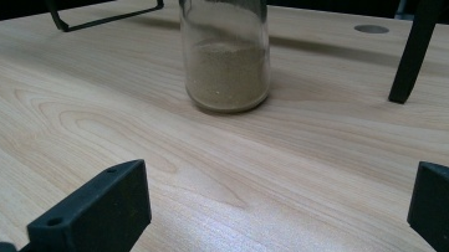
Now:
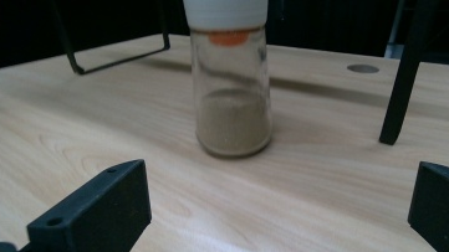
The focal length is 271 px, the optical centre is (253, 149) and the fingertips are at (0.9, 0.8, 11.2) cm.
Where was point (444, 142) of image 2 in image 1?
out of view
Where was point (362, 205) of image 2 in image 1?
[369, 164]
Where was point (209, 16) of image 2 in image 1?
out of view
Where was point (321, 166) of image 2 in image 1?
[324, 124]
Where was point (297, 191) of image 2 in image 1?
[297, 149]
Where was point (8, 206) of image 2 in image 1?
out of view
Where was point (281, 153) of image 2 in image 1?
[280, 109]
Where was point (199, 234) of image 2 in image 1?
[185, 190]
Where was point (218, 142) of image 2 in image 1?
[209, 96]
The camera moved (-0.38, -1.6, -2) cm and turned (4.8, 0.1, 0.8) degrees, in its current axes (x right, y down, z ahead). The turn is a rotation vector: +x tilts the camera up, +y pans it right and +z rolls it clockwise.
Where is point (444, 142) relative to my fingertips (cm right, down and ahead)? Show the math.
Match in image 1: out of view, so can't triangulate
Depth ≈ 24.0 cm
Right of the camera ≈ 17.1 cm
Down from the camera ≈ -0.7 cm
From the fingertips = (right, down, depth) - fingertips = (17.1, -0.7, 24.0) - (0.9, 0.8, 11.2) = (16.2, -1.5, 12.8) cm
Between the fingers? no
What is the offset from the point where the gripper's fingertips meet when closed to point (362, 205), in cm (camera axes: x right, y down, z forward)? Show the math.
Match in image 1: (369, 164)
Lens distortion: small
Corrected for the turn = (369, 164) rotated by (-4.8, -0.1, -0.8) degrees = (370, 185)
Parallax in y = 185 - 205 = -20 px
Pixels from centre = 185 - 149 = 36 px
Depth = (focal length × move down - pixels from centre × move ahead) / parallax = (271 × (-1.6) - 36 × (-2)) / (-20) = (-433.6 - (-72)) / (-20) = -361.6 / (-20) = 18.1 cm
Right of the camera = (x - centre x) × depth / focal length = (362 - 253) × 18.1 / 271 = 7.3 cm
Down from the camera = (y - centre y) × depth / focal length = (205 - 149) × 18.1 / 271 = 3.7 cm
From the fingertips = (right, down, depth) - fingertips = (7.3, 3.7, 18.1) - (0.9, 0.8, 11.2) = (6.4, 2.9, 6.9) cm
Between the fingers? no
